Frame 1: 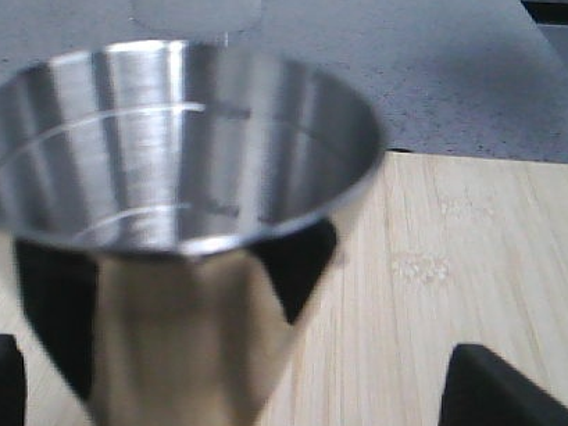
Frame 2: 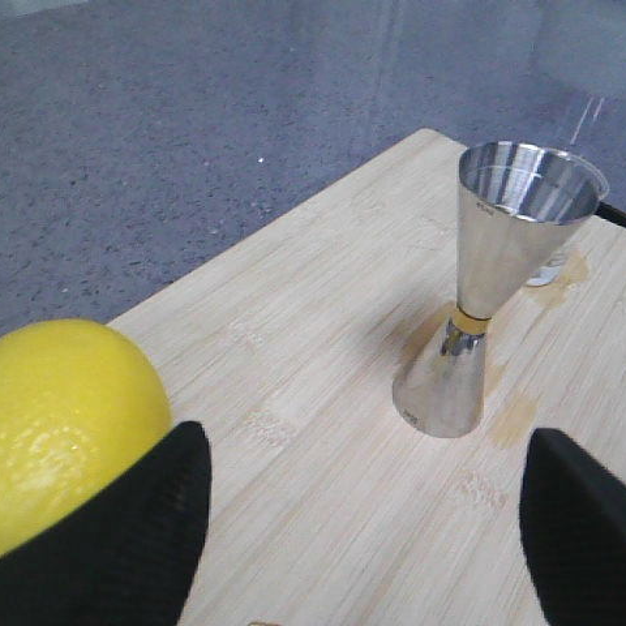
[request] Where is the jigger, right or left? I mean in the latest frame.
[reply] right
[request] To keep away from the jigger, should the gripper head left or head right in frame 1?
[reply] right
